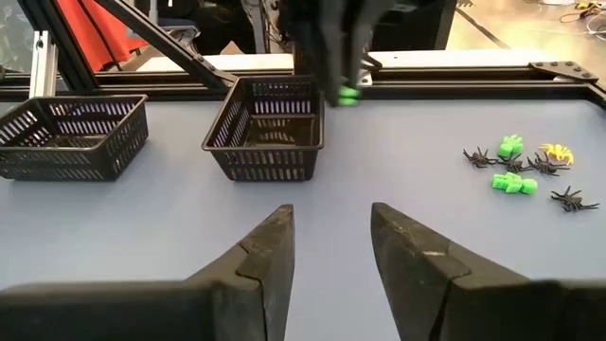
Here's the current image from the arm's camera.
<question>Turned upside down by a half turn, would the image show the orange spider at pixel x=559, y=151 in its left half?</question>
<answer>yes</answer>
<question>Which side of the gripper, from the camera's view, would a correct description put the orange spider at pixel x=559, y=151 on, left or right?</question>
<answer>right</answer>
